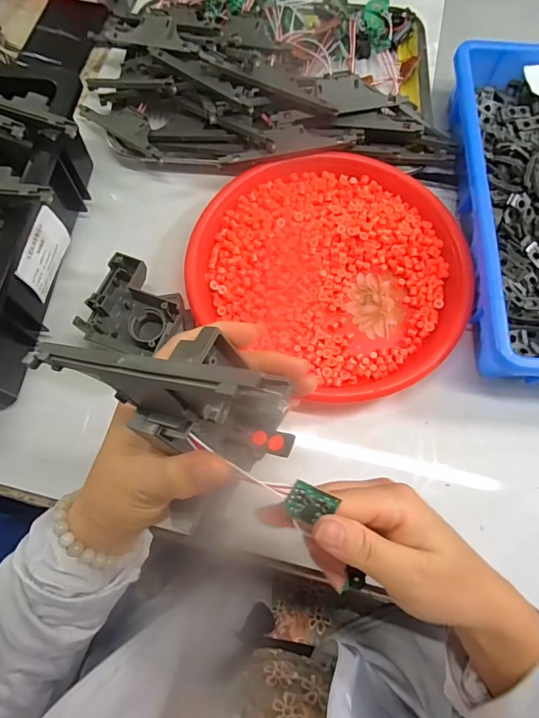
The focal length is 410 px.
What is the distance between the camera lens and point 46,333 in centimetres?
37.5

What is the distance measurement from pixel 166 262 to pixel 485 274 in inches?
11.64

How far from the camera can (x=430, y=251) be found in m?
0.392

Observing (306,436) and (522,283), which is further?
(522,283)

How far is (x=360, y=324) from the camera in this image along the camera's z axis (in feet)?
1.244

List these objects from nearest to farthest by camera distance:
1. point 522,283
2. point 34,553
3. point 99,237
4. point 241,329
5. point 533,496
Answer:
point 241,329, point 34,553, point 533,496, point 522,283, point 99,237

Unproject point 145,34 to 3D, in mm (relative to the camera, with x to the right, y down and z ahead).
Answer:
(-131, -343, 428)

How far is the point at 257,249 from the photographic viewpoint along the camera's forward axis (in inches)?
15.32

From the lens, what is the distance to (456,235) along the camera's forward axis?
38.6 centimetres

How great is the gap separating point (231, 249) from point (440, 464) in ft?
0.889

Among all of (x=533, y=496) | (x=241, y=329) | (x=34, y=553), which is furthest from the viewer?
(x=533, y=496)

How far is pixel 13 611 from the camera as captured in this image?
23.2 cm

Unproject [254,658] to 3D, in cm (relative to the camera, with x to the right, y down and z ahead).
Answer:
(-1.2, 23.5, 31.8)

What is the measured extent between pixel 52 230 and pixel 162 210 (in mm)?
114

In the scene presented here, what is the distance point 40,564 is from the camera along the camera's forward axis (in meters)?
0.224

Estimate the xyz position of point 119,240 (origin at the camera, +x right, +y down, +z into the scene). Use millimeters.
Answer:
(-156, -124, 421)

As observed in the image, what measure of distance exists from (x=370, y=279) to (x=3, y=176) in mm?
330

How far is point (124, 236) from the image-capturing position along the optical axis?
0.423m

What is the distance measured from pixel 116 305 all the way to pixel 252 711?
0.329 metres

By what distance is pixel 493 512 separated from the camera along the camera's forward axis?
1.074 ft

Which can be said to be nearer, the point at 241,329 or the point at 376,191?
the point at 241,329

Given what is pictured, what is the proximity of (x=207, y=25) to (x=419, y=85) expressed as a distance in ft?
0.803

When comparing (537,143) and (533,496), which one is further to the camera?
(537,143)
